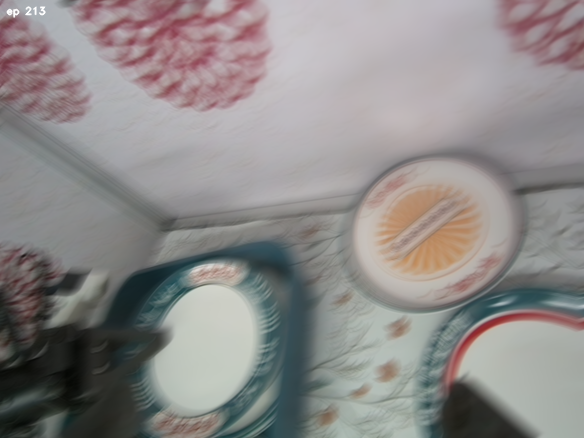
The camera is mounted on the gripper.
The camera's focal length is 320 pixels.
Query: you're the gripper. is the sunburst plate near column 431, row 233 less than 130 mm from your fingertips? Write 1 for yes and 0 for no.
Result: 0
